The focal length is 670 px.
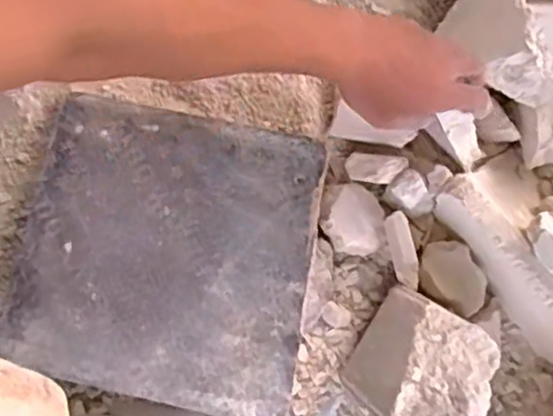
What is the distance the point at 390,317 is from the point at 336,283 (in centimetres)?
6.1

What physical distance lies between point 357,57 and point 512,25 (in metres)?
0.221

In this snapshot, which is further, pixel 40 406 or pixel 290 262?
pixel 290 262

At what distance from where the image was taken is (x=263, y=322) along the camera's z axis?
0.569 metres

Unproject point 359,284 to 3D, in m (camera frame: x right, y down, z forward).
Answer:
(0.076, 0.070, 0.646)

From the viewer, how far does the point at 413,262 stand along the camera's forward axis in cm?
61.9

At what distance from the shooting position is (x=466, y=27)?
2.083 ft

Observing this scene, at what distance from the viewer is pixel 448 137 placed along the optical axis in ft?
1.920

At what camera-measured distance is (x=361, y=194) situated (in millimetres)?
643

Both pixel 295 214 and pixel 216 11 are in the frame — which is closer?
pixel 216 11

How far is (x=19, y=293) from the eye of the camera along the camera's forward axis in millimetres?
548

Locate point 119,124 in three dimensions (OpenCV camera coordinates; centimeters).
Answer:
(-14.0, -7.4, 58.3)

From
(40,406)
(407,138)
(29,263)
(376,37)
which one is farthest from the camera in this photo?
(407,138)

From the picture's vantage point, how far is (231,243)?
0.576 m

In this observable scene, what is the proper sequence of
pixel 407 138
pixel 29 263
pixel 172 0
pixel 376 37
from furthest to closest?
pixel 407 138, pixel 29 263, pixel 376 37, pixel 172 0

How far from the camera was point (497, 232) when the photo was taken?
589 millimetres

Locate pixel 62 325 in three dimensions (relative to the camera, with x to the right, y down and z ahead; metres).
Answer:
(-0.177, 0.097, 0.548)

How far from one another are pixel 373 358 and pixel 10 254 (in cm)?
33.1

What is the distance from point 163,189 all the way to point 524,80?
330mm

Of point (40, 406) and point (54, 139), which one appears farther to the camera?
point (54, 139)

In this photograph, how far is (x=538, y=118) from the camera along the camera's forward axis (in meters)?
0.617

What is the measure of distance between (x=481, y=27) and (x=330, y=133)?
166 mm
